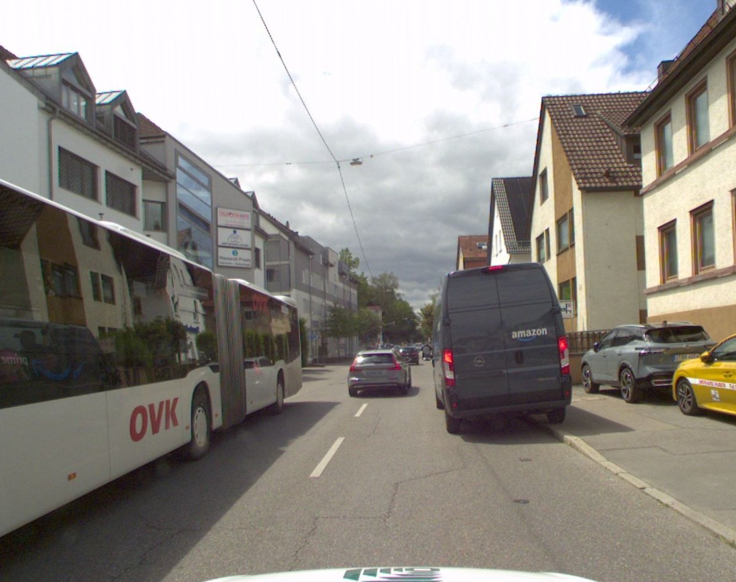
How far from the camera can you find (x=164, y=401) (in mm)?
7099

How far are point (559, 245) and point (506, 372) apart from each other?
1916 cm

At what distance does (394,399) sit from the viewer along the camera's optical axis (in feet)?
54.8

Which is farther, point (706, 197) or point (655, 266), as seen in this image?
point (655, 266)

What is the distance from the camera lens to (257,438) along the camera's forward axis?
1010 centimetres

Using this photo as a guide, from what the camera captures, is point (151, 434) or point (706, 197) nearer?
point (151, 434)

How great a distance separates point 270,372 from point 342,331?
4970 cm

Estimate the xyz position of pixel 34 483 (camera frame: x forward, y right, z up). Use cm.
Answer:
(440, -250, -143)

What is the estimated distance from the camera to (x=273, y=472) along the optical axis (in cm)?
714

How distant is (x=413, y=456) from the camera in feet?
25.7

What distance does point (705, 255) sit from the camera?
14.2 m

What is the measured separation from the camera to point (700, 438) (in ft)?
25.2

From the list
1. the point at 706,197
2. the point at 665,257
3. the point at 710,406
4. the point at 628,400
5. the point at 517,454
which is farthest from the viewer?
the point at 665,257

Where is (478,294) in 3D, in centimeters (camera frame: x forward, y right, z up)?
(957, 181, -8)

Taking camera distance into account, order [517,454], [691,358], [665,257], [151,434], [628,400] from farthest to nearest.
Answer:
[665,257] > [628,400] > [691,358] > [517,454] > [151,434]

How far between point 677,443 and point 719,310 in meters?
6.88

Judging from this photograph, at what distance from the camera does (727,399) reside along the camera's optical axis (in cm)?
849

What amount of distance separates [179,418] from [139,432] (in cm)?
120

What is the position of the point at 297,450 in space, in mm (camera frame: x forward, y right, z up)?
(8624, -1028, -2349)

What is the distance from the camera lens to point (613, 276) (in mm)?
22713

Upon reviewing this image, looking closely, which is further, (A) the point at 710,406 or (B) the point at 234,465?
(A) the point at 710,406

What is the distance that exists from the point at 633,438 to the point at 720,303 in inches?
268

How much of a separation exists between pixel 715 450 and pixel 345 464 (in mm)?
4633
